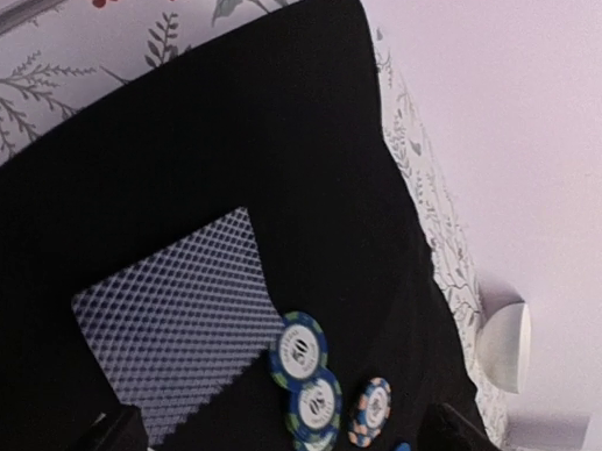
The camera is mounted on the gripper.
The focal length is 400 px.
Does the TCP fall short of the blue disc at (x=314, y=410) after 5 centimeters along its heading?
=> yep
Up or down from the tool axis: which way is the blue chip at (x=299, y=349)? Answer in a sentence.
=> To aim directly at the blue chip at (x=299, y=349), the end effector must shift, in its own frame, down.
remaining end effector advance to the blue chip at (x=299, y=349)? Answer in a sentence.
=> The approach depth from the fingertips to the blue chip at (x=299, y=349) is about 3.2 inches.
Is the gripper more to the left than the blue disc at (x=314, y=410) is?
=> yep
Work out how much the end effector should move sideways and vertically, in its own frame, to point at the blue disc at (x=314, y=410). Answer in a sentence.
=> The in-plane displacement from the gripper axis to the blue disc at (x=314, y=410) amounts to 0.6 inches to the right and 3.0 inches down.
